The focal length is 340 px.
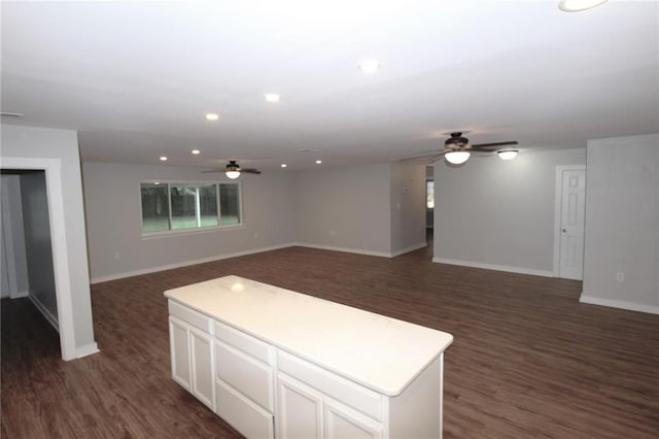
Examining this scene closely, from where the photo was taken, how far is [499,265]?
22.4 ft

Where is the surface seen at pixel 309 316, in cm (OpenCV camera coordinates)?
(-14, 66, 231)

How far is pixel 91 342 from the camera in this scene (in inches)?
144

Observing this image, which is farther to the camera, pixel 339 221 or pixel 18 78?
pixel 339 221

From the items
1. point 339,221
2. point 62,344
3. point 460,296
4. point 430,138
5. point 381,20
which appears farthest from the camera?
point 339,221

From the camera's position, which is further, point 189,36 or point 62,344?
point 62,344

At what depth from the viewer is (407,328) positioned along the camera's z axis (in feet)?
6.88

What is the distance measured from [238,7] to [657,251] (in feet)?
18.9

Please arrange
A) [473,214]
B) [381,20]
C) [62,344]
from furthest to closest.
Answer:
[473,214], [62,344], [381,20]

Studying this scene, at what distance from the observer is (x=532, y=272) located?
6.44 m

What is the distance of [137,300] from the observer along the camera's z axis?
5352 mm

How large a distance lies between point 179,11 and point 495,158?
6642 mm

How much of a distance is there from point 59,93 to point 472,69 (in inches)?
103

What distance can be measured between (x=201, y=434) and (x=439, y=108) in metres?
3.09

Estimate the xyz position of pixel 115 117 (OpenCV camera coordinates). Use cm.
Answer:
(-188, -89, 298)

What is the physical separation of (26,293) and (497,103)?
25.1 ft

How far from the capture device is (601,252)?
4.81 metres

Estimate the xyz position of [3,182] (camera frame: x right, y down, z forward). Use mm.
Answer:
(-5422, -608, 5629)

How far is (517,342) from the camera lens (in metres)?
3.69

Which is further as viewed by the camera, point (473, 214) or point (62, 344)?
point (473, 214)

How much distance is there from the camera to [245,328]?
2.15 metres

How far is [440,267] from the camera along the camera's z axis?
7.12m

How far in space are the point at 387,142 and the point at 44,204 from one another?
4495 millimetres
